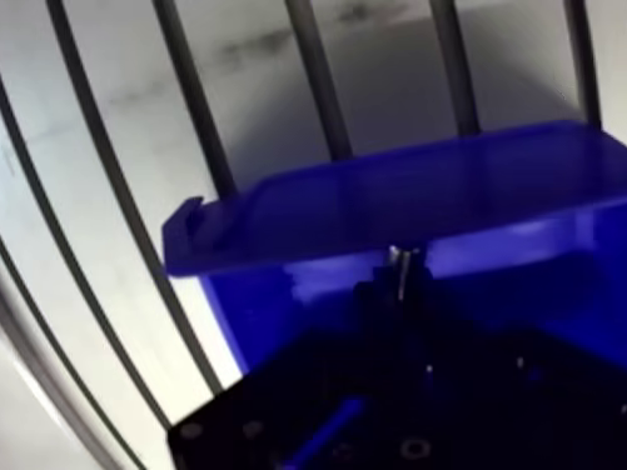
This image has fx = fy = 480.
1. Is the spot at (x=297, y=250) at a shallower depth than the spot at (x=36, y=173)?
yes
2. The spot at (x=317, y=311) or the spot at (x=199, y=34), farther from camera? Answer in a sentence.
The spot at (x=317, y=311) is deeper.
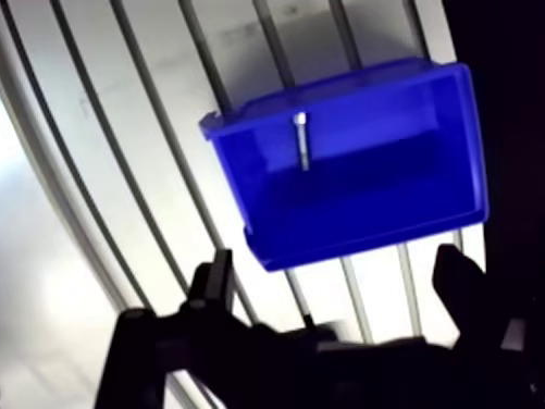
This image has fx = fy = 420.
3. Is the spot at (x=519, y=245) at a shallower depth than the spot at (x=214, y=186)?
no
